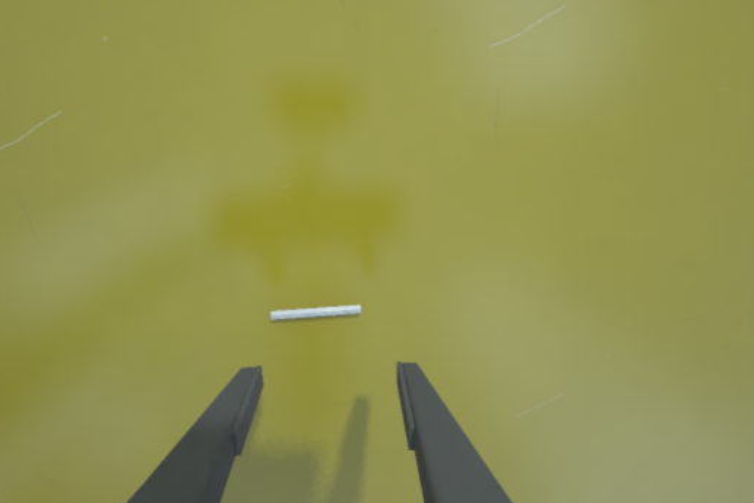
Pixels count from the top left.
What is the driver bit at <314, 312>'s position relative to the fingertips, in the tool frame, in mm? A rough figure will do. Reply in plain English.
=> The move that takes the tool tip to the driver bit at <314, 312>, in its own frame, is 9 millimeters left, 3 millimeters up and 38 millimeters forward.
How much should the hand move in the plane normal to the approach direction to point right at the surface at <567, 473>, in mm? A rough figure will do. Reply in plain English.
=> For the TCP to aim directly at the surface at <567, 473>, the required in-plane correction is 145 millimeters right and 125 millimeters down.
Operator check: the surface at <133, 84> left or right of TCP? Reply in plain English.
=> The side of the gripper that the surface at <133, 84> is on is the left.
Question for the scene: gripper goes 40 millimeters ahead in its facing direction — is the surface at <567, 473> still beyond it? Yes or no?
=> Yes.
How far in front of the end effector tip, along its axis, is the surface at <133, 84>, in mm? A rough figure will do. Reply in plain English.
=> Counting only the direction the gripper points, the surface at <133, 84> is ahead of the jaw tips by 33 millimeters.
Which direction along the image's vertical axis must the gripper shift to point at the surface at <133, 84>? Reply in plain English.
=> For pointing at the surface at <133, 84>, the required shift in the wrist image is up.
